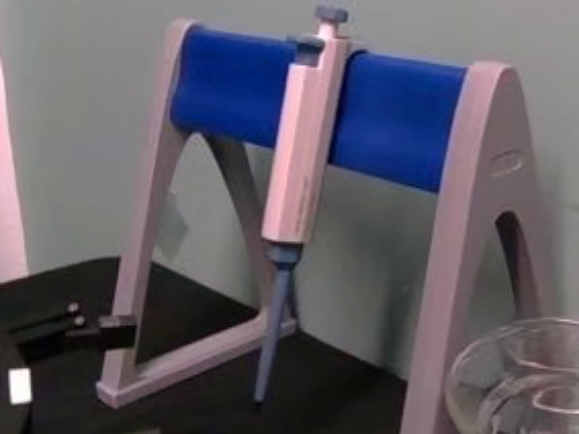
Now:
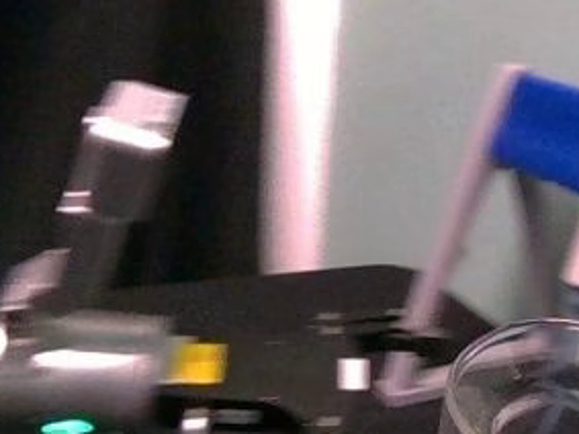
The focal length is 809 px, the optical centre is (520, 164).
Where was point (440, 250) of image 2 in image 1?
[140, 231]
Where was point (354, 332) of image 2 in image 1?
[23, 339]
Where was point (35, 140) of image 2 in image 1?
out of view
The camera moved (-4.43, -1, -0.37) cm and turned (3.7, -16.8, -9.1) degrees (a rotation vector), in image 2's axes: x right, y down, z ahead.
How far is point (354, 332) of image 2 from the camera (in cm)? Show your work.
Same point in image 1: (23, 339)
Lens distortion: too large to triangulate
Depth by eye ≈ 45.2 cm
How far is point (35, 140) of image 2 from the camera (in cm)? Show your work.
Same point in image 1: out of view, so can't triangulate
Depth by eye ≈ 93.0 cm
